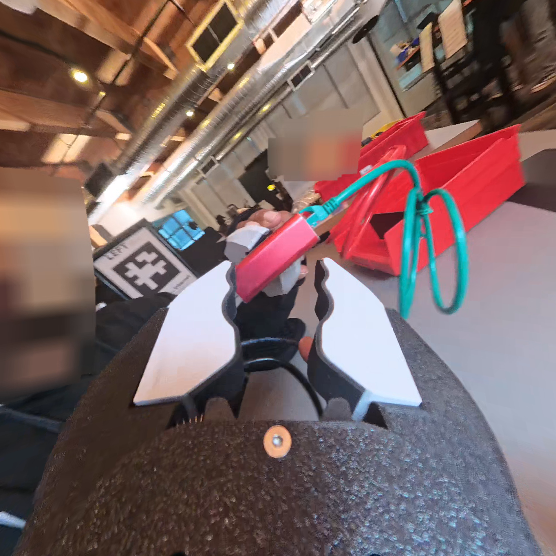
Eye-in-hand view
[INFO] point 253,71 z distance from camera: 462.0 cm
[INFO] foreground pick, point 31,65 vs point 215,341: point 215,341
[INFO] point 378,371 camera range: 6.8 cm
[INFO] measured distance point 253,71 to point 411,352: 615.2 cm
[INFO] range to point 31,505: 23.6 cm
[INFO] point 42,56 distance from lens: 244.3 cm
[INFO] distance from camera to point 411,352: 7.4 cm
